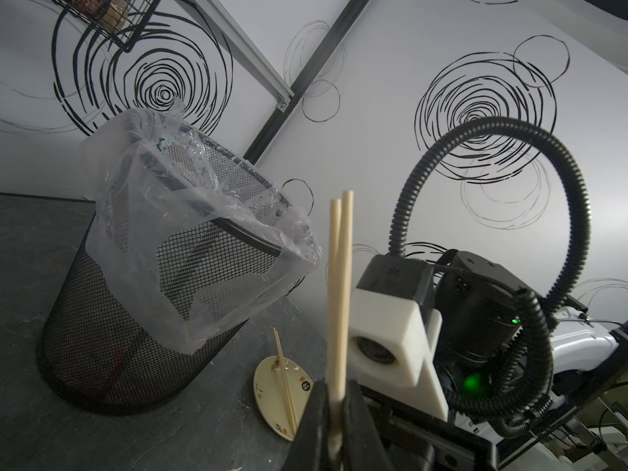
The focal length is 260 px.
Prompt: How much distance separates the camera from the small pale plate located at (x=269, y=384)? Report lengths in cm. Just the number.
Response: 47.8

Prompt: is the gripper right of the small pale plate located at (x=269, y=384)
Response: yes

